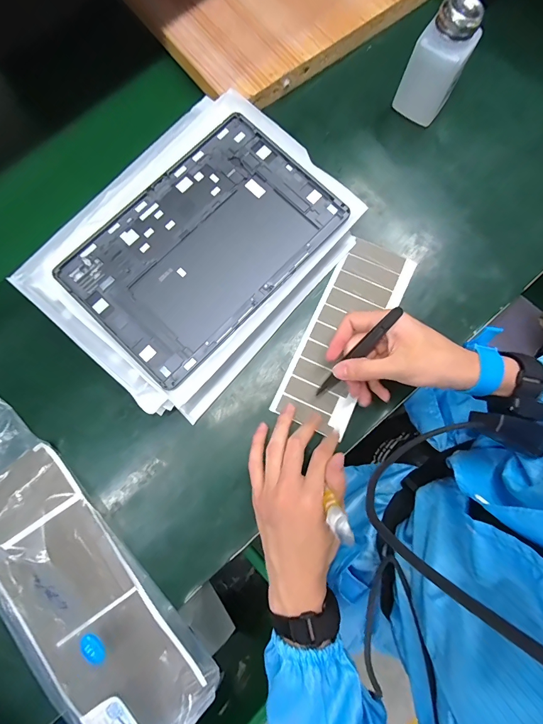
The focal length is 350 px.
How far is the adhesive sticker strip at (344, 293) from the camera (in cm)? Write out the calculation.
Endpoints: (376, 245), (300, 423)
Actual size ≈ 21.2 cm
Size in pixels = sqrt((376 - 300)^2 + (423 - 245)^2) = 194 px
Depth = focal length * actual size / size in pixels = 350 * 21.2 / 194 = 38.2 cm
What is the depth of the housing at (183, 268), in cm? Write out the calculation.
Endpoints: (110, 334), (290, 159)
Actual size ≈ 25.1 cm
Size in pixels = sqrt((290 - 110)^2 + (334 - 159)^2) = 251 px
Depth = focal length * actual size / size in pixels = 350 * 25.1 / 251 = 35.0 cm
